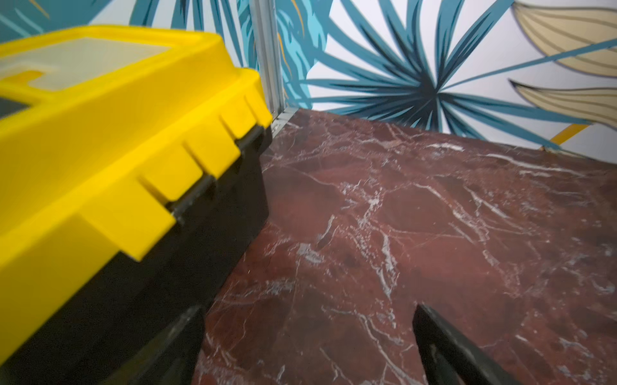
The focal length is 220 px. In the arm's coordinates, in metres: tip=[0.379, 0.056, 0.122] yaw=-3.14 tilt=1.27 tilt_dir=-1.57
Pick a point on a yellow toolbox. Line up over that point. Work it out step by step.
Yellow toolbox: at (100, 133)
Going straight down, the gripper lands at: (305, 365)
Gap right in the picture ≈ -0.087 m
Gap up in the picture ≈ 0.045 m
Picture right, in the arm's axes = (cos(yaw), sin(yaw)) = (cos(-3.14), sin(-3.14)) = (-1.000, -0.002)
Picture up, in the arm's axes = (-sin(yaw), cos(yaw)) = (0.002, -1.000)
Move = gap right × picture right + gap up × picture up = -0.087 × (-1.000, -0.002) + 0.045 × (0.002, -1.000) = (0.087, -0.045) m
Target = tip + move = (0.379, 0.056) + (0.087, -0.045) = (0.466, 0.011) m
Distance to move = √(0.087² + (-0.045)²) = 0.098 m
Lined up before moving (within 0.02 m)? 0.098 ≥ 0.02, so no
